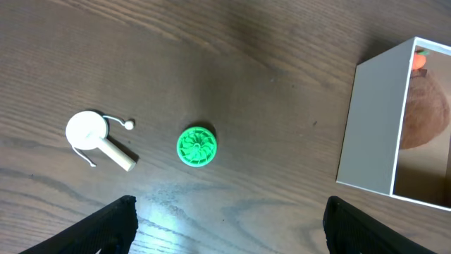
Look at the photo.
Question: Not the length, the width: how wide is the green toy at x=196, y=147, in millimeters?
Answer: 51 millimeters.

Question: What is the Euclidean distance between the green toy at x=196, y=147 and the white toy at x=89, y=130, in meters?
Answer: 0.142 meters.

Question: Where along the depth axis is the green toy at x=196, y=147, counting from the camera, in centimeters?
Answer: 29.7 centimeters.

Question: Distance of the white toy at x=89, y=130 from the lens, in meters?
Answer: 0.298 meters.

